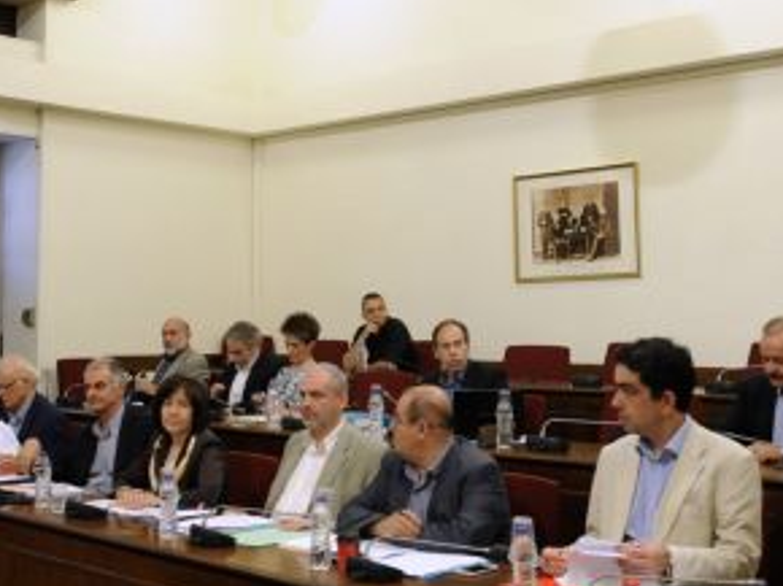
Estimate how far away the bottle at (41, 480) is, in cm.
423.1
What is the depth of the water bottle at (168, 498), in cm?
357.1
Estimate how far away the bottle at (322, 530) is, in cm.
330.6
